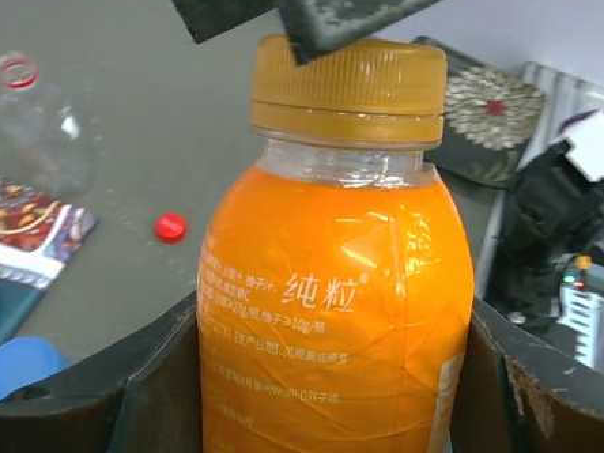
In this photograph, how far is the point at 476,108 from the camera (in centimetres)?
66.3

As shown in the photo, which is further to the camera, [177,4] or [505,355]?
[177,4]

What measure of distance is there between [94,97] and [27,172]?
0.397 ft

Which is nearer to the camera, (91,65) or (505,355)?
(505,355)

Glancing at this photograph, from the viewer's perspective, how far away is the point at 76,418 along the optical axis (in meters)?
0.064

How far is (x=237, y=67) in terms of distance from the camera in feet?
2.213

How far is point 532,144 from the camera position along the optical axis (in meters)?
0.643

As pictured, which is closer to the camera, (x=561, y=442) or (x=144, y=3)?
(x=561, y=442)

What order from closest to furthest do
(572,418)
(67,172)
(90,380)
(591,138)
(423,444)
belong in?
(572,418)
(90,380)
(423,444)
(591,138)
(67,172)

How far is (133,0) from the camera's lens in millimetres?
723

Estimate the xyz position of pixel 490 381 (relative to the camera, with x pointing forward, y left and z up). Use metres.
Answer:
(0.093, -0.034, -0.028)

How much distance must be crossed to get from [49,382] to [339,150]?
61mm

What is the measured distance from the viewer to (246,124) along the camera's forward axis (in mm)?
625

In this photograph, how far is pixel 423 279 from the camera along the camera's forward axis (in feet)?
0.316

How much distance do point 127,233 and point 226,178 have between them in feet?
0.386

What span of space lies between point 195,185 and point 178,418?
0.484m

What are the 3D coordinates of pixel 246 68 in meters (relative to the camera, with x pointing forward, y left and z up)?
(0.675, 0.069, 0.199)

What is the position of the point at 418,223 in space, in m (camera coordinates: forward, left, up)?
(0.099, -0.022, 0.001)

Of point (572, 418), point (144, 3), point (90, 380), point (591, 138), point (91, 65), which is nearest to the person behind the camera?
point (572, 418)

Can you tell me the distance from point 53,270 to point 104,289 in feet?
0.157

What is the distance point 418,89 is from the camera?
0.097m

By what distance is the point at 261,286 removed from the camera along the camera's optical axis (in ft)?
0.314

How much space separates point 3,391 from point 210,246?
0.186 m
